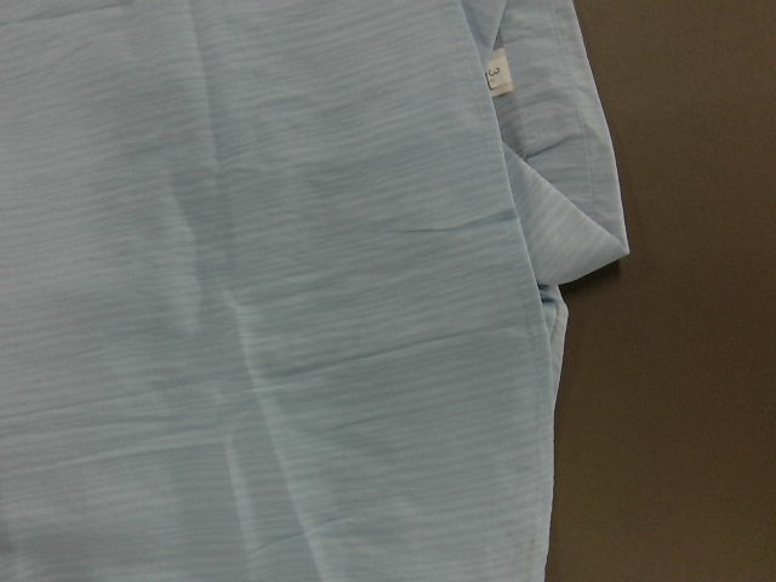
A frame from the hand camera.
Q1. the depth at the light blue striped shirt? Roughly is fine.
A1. Approx. 30 centimetres.

